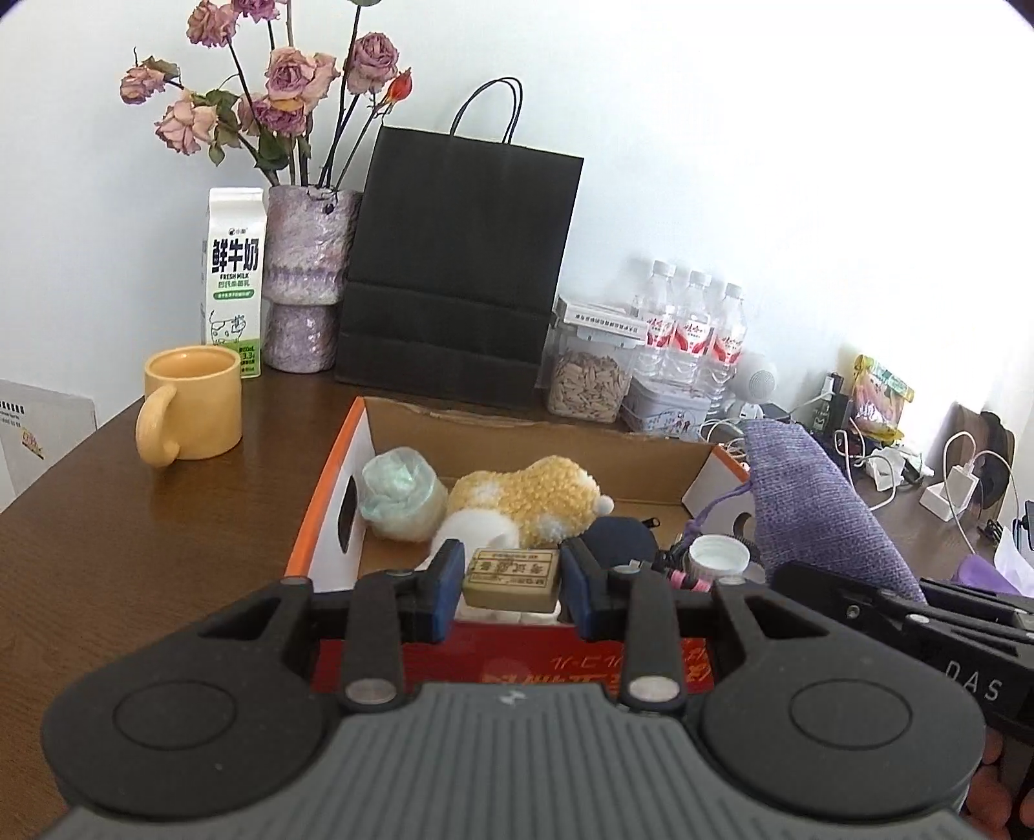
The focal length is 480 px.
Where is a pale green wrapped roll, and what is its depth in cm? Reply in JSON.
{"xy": [402, 492], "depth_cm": 30.0}
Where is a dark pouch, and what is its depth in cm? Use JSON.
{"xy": [620, 537], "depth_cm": 32.0}
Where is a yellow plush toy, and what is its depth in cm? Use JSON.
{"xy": [523, 497], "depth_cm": 30.0}
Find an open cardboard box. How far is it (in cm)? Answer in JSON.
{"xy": [323, 504], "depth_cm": 23.5}
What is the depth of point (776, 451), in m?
0.169
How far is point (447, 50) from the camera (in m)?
0.513
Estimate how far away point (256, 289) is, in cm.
49.7
